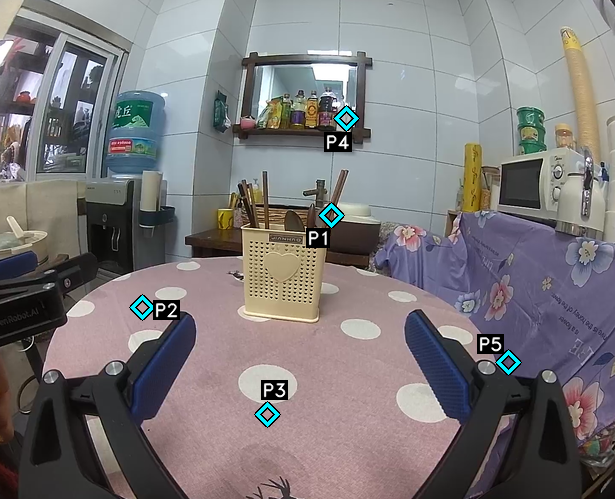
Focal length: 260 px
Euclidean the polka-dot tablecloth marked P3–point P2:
32.0 cm.
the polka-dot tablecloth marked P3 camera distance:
22.6 cm.
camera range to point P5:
51.2 cm.
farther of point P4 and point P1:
Point P4.
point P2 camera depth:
40.2 cm.
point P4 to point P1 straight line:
103.1 cm.
